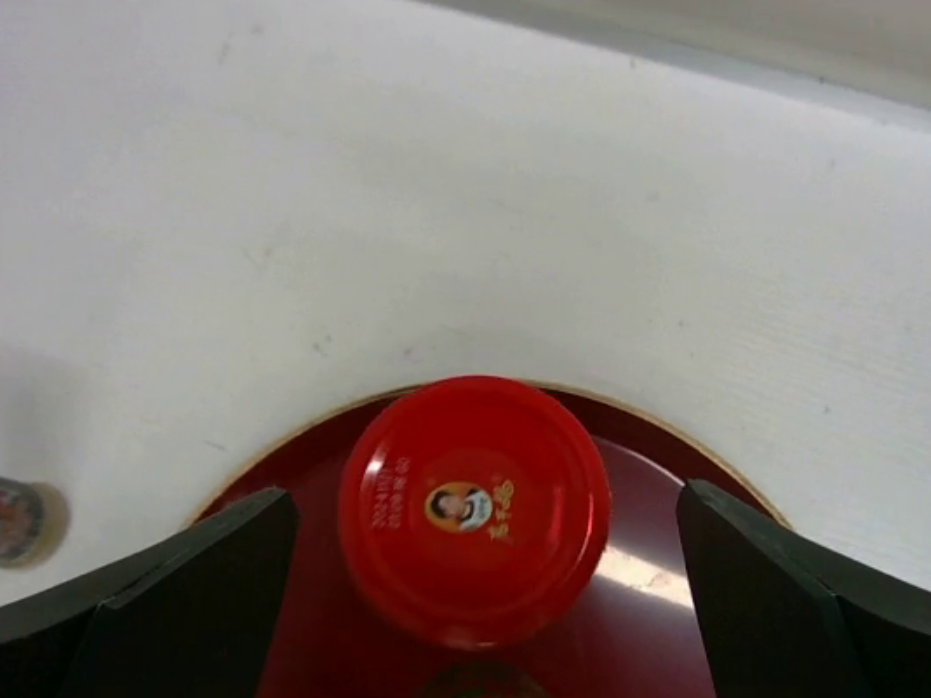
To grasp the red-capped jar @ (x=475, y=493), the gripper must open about 2.5 inches.
